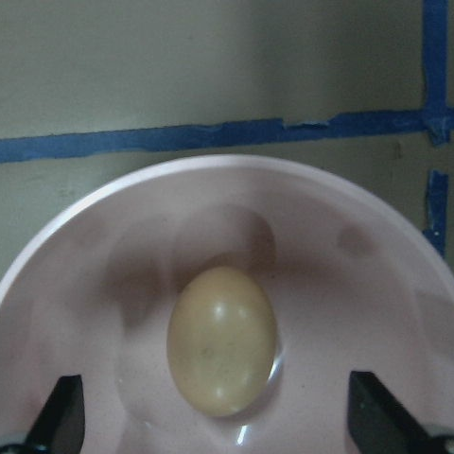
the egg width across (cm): 4.2
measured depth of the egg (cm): 16.2
